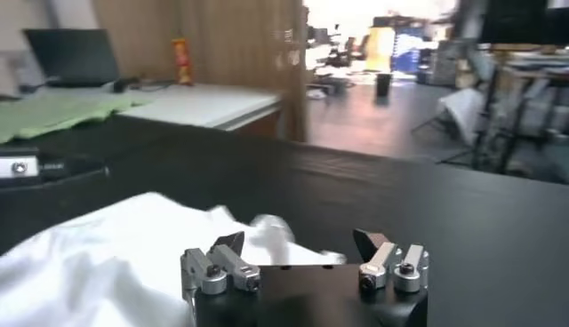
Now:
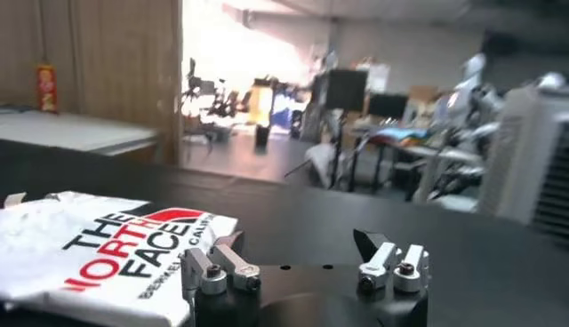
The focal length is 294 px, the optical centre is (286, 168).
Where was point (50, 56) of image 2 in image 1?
[182, 29]
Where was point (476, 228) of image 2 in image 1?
out of view
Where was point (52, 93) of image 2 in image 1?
[186, 66]
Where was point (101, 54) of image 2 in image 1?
[223, 18]
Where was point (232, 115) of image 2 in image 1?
[349, 63]
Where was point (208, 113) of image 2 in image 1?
[324, 64]
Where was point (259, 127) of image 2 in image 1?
[379, 74]
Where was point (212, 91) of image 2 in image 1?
[327, 40]
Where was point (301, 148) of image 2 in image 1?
[433, 96]
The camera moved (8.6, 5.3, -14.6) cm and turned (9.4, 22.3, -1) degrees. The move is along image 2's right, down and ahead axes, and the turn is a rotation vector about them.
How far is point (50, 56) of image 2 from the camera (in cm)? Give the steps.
Same point in image 1: (182, 29)
Lens distortion: small
Without the rotation = (182, 29) rotated by (-9.4, -22.3, 1) degrees = (41, 55)
Disparity in x = 41 - 50 = -9 px, too small to triangulate
Depth: about 145.7 cm
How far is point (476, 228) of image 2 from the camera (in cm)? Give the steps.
Same point in image 1: out of view, so can't triangulate
Depth: about 56.8 cm
